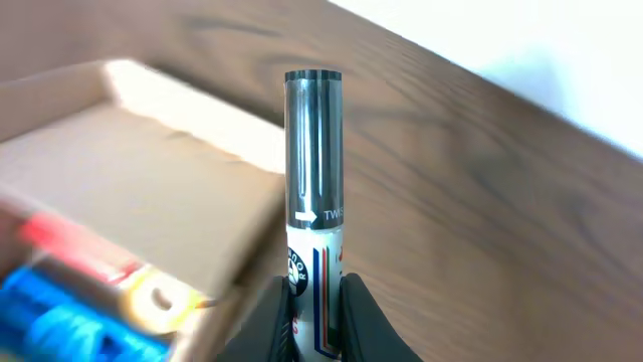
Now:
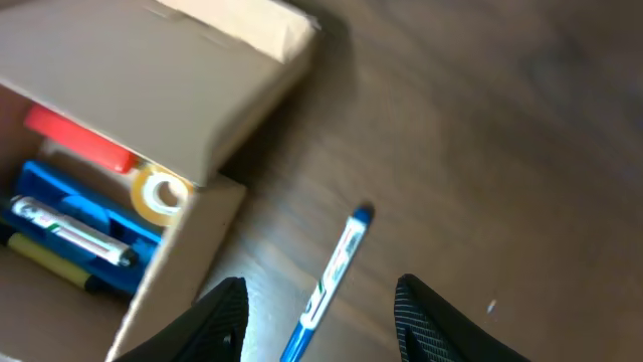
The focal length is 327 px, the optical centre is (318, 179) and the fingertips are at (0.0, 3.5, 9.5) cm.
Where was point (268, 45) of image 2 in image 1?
[260, 160]
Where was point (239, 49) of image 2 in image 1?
[235, 164]
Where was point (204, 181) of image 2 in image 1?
[220, 293]
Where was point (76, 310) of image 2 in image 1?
out of view
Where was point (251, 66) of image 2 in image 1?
[250, 181]
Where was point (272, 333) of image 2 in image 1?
out of view
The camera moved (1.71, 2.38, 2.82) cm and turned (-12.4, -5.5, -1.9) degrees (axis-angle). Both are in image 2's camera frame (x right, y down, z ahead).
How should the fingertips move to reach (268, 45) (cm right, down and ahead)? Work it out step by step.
Match in image 1: (260, 160)
Lens distortion: small
Corrected for the turn = (260, 160) rotated by (12.4, 5.5, 1.9) degrees = (292, 86)
Disparity in y = 86 - 45 = 41 px
Pixels from centre = 86 - 179 = -93 px
Depth = (focal length * move down - pixels from centre * move ahead) / disparity = (327 * 2.38 - (-93) * 2.82) / 41 = (778.26 - (-262.26)) / 41 = 1040.52 / 41 = 25.4 cm
Right of the camera = (x - centre x) * depth / focal length = (268 - 318) * 25.4 / 327 = -3.9 cm
Down from the camera = (y - centre y) * depth / focal length = (45 - 179) * 25.4 / 327 = -10.4 cm
From the fingertips = (right, down, depth) - fingertips = (-3.9, -10.4, 25.4) - (0.0, 3.5, 9.5) = (-3.9, -13.9, 15.9) cm
Between the fingers? no
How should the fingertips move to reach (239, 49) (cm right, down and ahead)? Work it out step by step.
Match in image 1: (235, 164)
Lens distortion: small
Corrected for the turn = (235, 164) rotated by (12.4, 5.5, 1.9) degrees = (267, 90)
Disparity in y = 90 - 49 = 41 px
Pixels from centre = 90 - 179 = -89 px
Depth = (focal length * move down - pixels from centre * move ahead) / disparity = (327 * 2.38 - (-89) * 2.82) / 41 = (778.26 - (-250.98)) / 41 = 1029.24 / 41 = 25.1 cm
Right of the camera = (x - centre x) * depth / focal length = (239 - 318) * 25.1 / 327 = -6.1 cm
Down from the camera = (y - centre y) * depth / focal length = (49 - 179) * 25.1 / 327 = -10.0 cm
From the fingertips = (right, down, depth) - fingertips = (-6.1, -10.0, 25.1) - (0.0, 3.5, 9.5) = (-6.1, -13.5, 15.6) cm
Between the fingers? no
